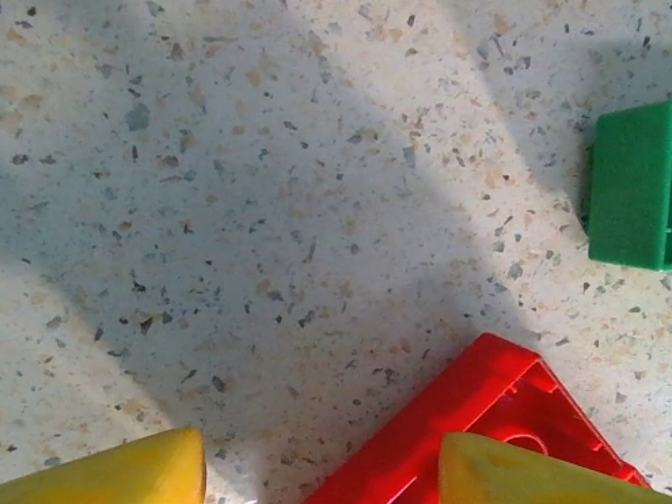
**Question:** distance camera the point at x=306, y=261
In inches, please. No need to be exact.
**Answer:** 4in.

**Question:** distance camera the point at x=490, y=71
In inches, please. No need to be exact.
**Answer:** 5in.

**Question:** distance camera the point at x=65, y=429
In inches, please. No need to be exact.
**Answer:** 4in.

**Question:** distance camera the point at x=368, y=159
In inches, please. No need to be exact.
**Answer:** 4in.

**Question:** distance camera the point at x=254, y=281
In inches, please. No need to be exact.
**Answer:** 4in.

